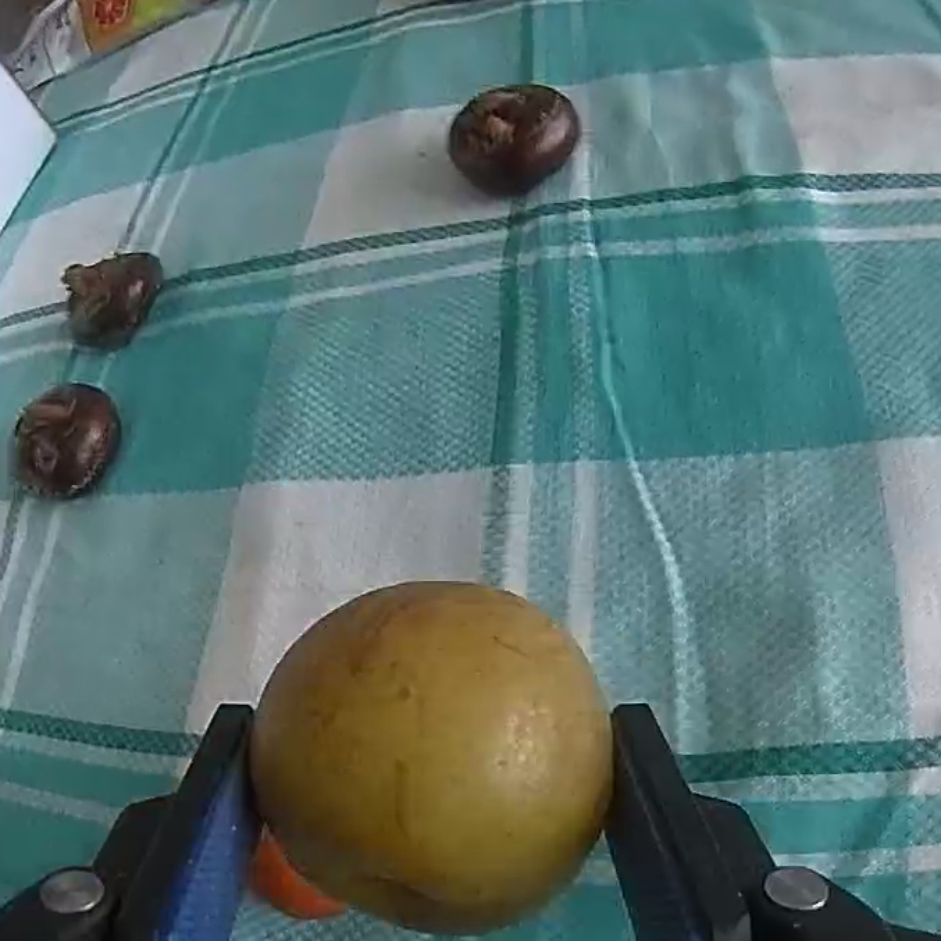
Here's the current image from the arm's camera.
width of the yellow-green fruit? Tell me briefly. 0.044 m, roughly.
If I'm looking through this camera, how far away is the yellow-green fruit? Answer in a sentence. The depth is 0.093 m.
